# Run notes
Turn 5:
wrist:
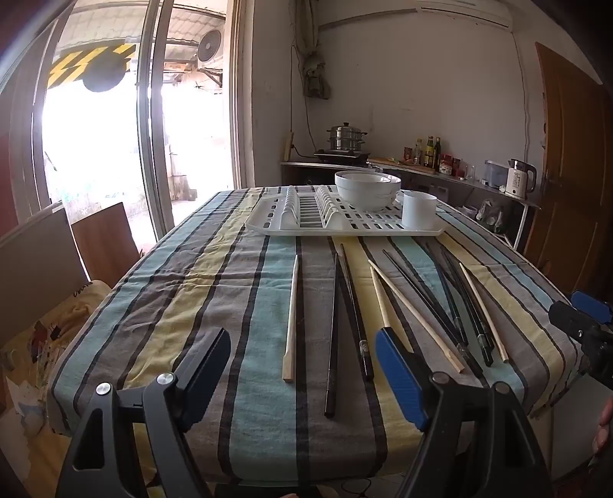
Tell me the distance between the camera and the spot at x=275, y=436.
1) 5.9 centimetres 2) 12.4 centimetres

2

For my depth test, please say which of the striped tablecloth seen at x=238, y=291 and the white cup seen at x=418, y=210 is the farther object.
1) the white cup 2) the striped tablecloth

1

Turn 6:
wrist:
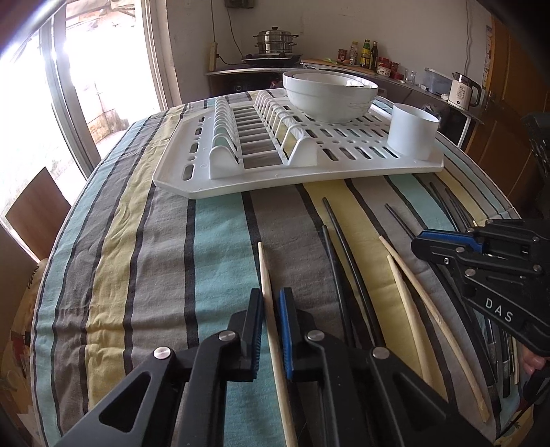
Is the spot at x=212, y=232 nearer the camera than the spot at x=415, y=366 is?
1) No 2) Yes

1

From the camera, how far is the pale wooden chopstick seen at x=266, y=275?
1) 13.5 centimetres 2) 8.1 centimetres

1

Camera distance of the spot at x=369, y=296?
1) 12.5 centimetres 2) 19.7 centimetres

1

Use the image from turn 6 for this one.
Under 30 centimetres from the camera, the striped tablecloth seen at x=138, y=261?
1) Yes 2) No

1

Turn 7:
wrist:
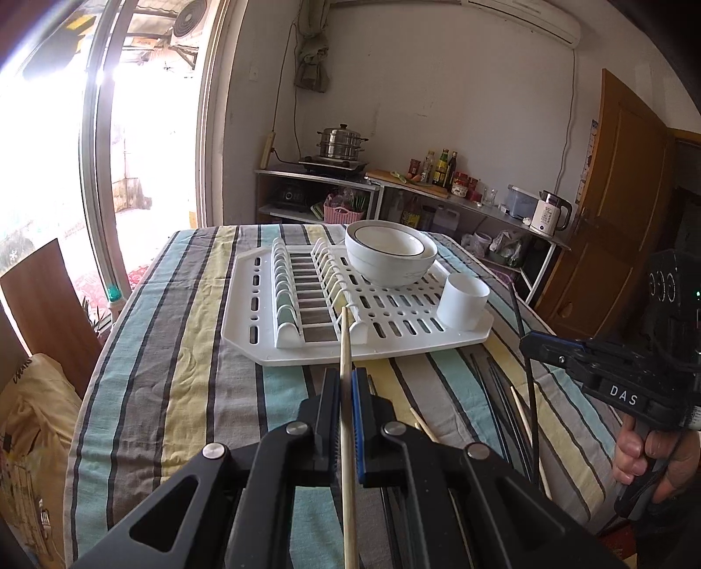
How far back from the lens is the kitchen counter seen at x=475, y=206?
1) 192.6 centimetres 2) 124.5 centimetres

2

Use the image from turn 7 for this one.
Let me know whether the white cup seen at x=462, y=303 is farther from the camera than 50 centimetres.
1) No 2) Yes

1

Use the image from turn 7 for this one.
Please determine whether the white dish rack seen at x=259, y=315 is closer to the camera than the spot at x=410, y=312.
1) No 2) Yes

2

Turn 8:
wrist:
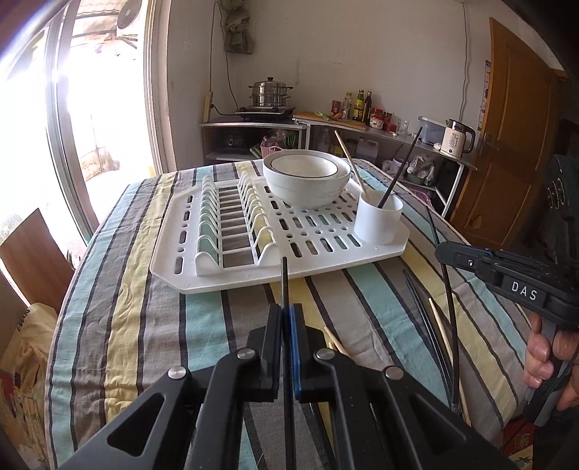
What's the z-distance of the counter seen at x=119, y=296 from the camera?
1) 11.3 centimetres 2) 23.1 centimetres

2

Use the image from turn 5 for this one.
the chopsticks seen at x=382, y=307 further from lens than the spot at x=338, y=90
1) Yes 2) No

2

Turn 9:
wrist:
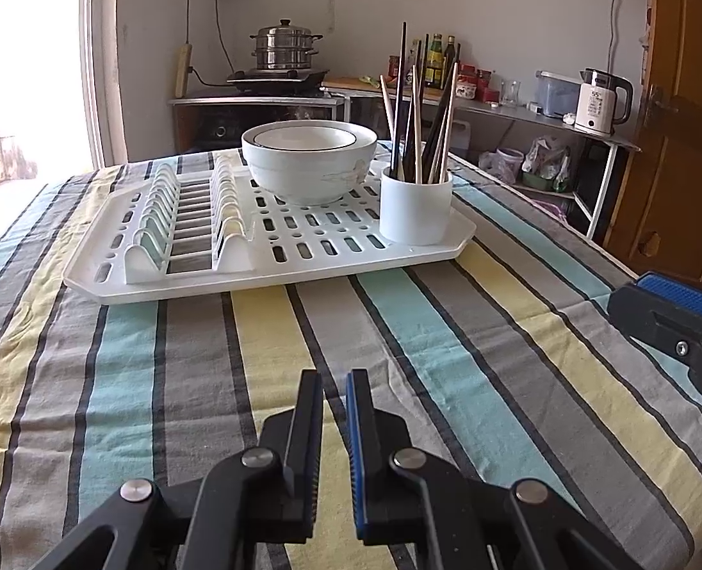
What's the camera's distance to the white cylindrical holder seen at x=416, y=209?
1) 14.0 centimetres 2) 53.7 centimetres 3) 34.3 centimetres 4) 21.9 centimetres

3

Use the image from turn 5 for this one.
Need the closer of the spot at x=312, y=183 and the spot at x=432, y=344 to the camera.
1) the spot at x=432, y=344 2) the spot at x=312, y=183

1

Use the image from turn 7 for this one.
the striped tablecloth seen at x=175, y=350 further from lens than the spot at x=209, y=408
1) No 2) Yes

2

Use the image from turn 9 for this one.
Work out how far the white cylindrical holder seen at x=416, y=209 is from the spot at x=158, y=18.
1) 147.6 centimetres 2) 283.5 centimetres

1

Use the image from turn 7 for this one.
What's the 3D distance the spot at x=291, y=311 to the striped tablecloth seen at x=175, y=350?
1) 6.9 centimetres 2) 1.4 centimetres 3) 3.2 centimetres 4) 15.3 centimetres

4

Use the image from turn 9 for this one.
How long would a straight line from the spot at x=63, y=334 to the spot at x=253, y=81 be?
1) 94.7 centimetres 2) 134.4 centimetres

2

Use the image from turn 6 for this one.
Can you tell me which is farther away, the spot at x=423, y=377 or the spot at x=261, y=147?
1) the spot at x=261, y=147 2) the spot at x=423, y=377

1

